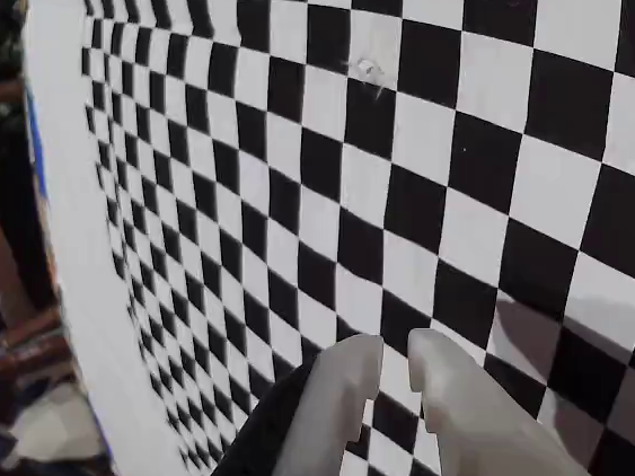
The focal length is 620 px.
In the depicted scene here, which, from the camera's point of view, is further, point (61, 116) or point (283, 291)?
point (61, 116)

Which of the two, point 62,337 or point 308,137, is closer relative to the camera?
point 308,137

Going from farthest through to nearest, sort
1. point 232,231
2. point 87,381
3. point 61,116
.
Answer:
point 87,381, point 61,116, point 232,231

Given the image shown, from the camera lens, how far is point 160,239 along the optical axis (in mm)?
324

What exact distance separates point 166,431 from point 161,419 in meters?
0.012

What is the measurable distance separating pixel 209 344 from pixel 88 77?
0.190 meters

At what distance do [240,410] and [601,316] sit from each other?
21.9 cm

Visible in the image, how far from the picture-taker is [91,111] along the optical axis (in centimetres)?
37.2

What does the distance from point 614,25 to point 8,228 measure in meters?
0.859

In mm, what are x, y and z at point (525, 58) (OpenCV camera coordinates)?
(45, -40, 124)

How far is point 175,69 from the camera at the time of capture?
0.837ft

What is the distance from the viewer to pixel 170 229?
30.9cm

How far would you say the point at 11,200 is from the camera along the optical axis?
2.759 ft

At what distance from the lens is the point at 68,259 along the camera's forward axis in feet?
1.808

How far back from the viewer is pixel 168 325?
1.173 ft

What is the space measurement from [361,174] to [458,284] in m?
0.043

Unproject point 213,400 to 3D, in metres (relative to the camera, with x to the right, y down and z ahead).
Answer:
(-0.059, 0.091, 0.335)

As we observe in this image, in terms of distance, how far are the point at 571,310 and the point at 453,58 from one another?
0.216ft

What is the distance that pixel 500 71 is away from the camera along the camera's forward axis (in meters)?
0.130

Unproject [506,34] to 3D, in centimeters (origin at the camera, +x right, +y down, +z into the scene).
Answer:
(4.1, -4.5, 12.6)

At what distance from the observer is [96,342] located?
55.4cm

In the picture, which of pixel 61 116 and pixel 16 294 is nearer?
pixel 61 116

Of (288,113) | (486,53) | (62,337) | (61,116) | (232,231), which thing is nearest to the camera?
(486,53)
